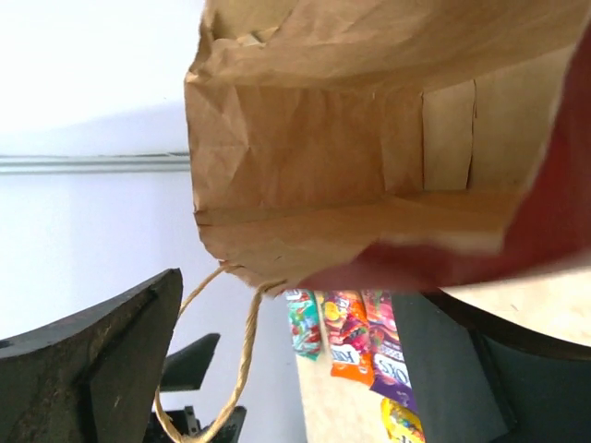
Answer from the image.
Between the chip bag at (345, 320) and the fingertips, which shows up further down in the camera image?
the chip bag at (345, 320)
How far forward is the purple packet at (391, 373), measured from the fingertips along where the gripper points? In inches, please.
2.9 in
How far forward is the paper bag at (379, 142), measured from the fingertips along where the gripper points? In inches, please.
8.3 in
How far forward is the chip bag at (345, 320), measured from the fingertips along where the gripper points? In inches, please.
6.5 in
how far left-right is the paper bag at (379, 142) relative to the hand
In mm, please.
87 mm to the right
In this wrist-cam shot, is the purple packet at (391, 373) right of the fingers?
yes
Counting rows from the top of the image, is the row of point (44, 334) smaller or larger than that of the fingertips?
larger
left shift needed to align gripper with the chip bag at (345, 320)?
no
